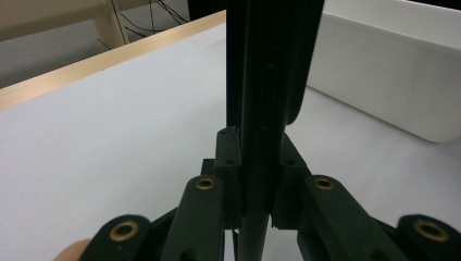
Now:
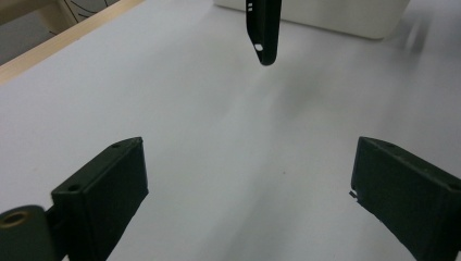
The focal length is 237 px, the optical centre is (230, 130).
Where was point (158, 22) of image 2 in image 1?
[186, 66]
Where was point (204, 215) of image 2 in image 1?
out of view
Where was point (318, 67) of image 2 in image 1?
[354, 163]
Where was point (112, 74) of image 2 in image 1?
[121, 119]
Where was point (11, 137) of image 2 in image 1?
out of view
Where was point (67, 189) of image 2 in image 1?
on the gripper
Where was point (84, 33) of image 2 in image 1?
[112, 61]
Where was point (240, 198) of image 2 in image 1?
out of view
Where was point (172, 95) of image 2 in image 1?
[177, 162]
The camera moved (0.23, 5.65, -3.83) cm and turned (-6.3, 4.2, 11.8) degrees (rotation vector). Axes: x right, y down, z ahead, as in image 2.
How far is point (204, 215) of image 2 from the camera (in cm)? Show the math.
Match in image 1: out of view, so can't triangulate
Depth by eye ≈ 17.5 cm
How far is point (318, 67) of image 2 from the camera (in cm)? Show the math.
Match in image 1: (354, 163)
Lens distortion: small
Corrected for the turn = (354, 163) rotated by (6.3, -4.2, -11.8) degrees = (334, 113)
Shift in y = 113 - 67 = 46 px
Pixels from centre = 113 - 130 = -17 px
Depth = (focal length × move down - pixels from centre × move ahead) / shift = (237 × 5.65 - (-17) × (-3.83)) / 46 = (1339.05 - 65.11) / 46 = 1273.94 / 46 = 27.7 cm
